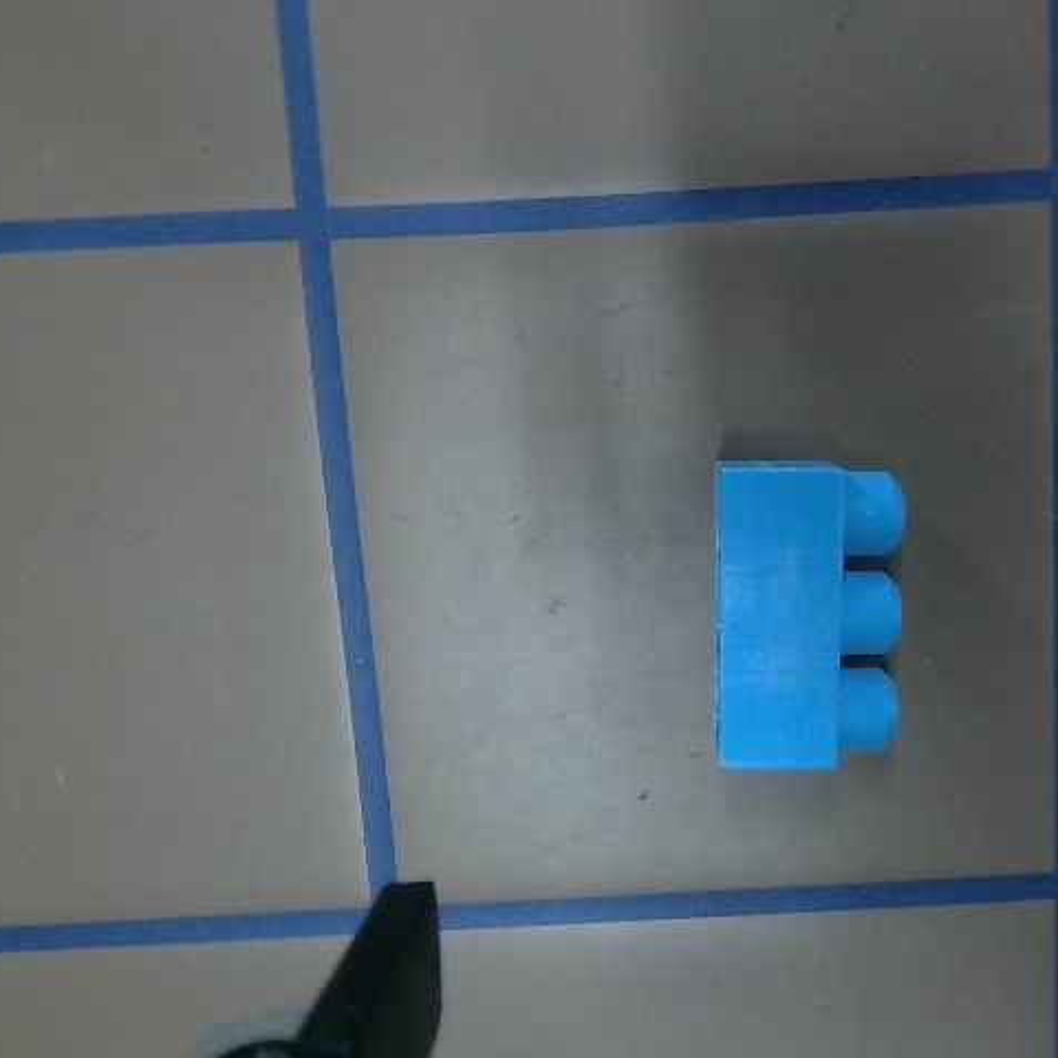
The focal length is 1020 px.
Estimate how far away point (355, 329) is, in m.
0.33
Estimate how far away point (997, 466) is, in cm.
33.9
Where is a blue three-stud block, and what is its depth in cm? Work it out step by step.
Pixel: (796, 611)
Edges: (811, 463), (811, 768)
Apparent size = 768 - 463 = 305 px
Actual size ≈ 9.5 cm
Depth = focal length * actual size / apparent size = 1020 * 9.5 / 305 = 31.8 cm
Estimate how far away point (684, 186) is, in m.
0.33
